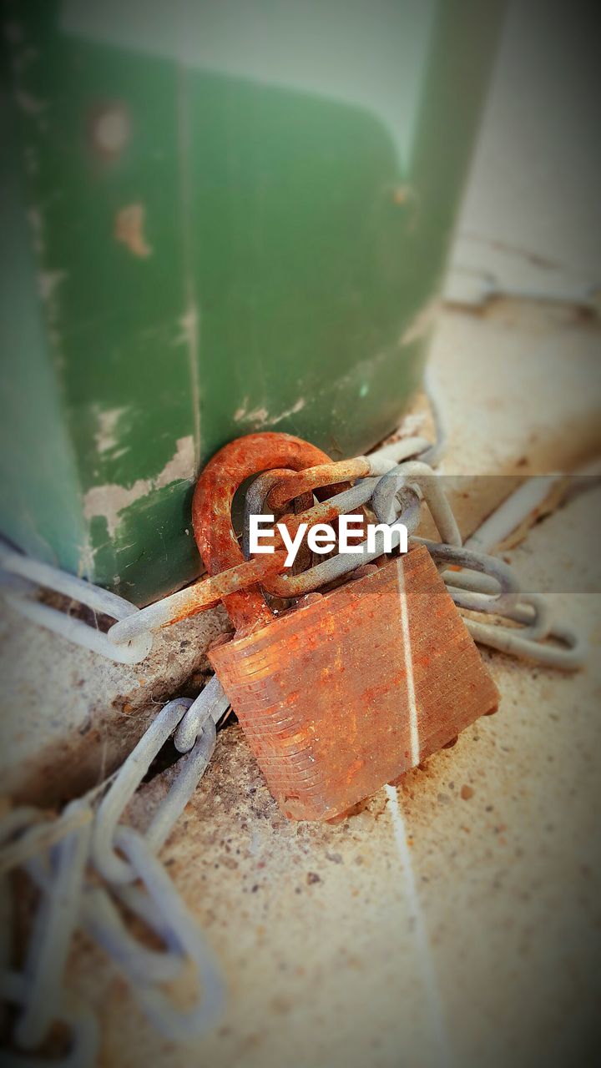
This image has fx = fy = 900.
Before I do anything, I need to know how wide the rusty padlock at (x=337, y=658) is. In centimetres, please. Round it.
5 cm
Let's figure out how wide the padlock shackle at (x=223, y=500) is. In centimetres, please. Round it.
3 cm
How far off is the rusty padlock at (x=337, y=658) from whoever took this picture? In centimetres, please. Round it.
18 cm
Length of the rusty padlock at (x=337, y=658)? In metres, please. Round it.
0.07 m
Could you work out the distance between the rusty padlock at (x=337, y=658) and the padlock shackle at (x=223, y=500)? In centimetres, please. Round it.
4 cm
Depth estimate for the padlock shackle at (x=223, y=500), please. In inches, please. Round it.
7 in
